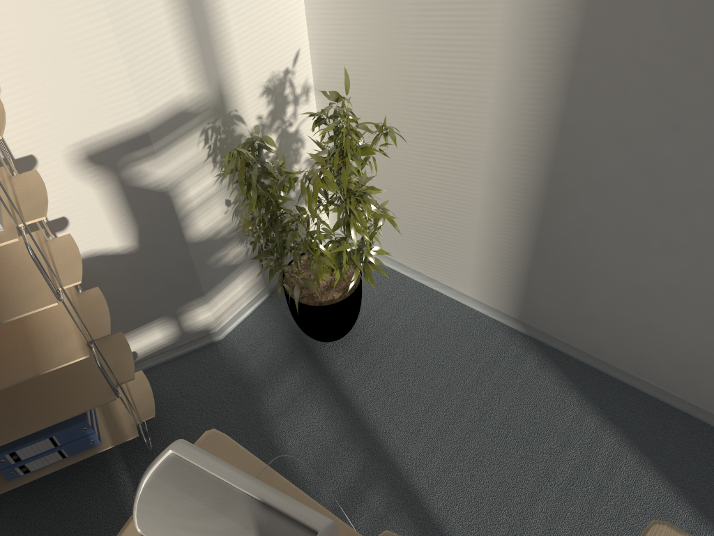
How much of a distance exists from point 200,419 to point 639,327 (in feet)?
5.64

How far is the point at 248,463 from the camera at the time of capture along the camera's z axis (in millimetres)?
1532

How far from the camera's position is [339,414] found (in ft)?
8.02

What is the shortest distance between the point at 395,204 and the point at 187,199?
916 mm

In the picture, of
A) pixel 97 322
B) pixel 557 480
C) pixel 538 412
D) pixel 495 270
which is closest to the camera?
pixel 97 322

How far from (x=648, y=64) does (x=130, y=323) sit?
2.03 meters

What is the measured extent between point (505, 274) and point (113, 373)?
1.55 metres

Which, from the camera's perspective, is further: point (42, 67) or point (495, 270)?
point (495, 270)

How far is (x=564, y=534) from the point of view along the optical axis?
208 cm

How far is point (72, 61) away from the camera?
5.75ft

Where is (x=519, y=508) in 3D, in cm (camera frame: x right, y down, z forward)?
(56, 83, 215)

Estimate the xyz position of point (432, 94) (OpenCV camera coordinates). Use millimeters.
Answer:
(272, -622, 2221)

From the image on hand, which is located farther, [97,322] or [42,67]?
[97,322]

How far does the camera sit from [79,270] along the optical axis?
1.83m

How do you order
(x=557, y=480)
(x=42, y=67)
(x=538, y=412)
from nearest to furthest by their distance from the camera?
(x=42, y=67), (x=557, y=480), (x=538, y=412)

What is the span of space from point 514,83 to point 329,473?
1.51 meters

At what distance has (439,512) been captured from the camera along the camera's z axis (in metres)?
2.15

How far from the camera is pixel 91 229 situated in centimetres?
213

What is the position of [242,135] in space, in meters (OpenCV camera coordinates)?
(-0.44, -0.51, 2.35)

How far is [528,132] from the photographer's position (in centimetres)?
207

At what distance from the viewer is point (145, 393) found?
7.88 feet

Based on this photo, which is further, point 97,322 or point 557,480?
point 557,480

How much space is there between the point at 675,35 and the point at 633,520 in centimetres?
155
